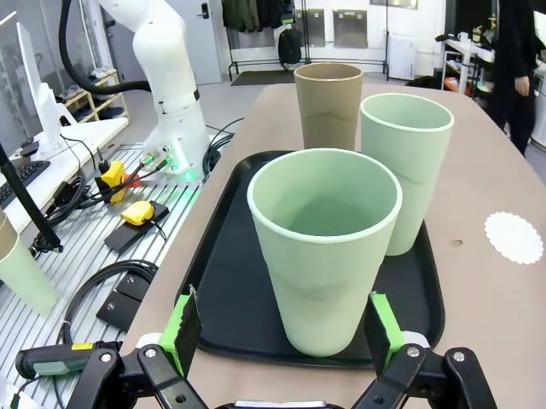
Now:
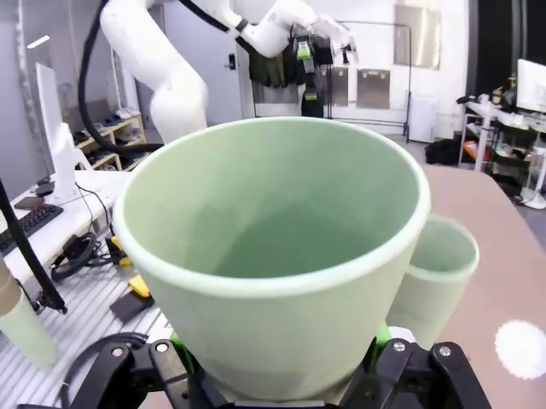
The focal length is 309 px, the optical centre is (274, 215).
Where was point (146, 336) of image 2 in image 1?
[143, 262]
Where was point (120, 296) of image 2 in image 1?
[114, 229]
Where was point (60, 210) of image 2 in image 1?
[48, 163]
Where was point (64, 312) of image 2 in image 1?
[61, 250]
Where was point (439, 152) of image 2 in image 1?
hidden
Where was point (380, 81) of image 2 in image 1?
[356, 21]
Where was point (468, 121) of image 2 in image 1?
[448, 58]
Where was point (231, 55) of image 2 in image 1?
[204, 5]
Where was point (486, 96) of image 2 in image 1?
[466, 34]
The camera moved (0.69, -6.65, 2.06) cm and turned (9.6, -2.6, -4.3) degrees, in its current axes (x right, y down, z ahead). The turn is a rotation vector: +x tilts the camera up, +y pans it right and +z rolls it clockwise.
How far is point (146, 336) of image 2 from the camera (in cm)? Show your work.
In image 1: (143, 262)
Lens distortion: too large to triangulate
Depth by eye: about 50.1 cm
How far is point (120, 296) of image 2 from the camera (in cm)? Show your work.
In image 1: (114, 229)
Lens distortion: too large to triangulate
Depth by eye: about 60.9 cm
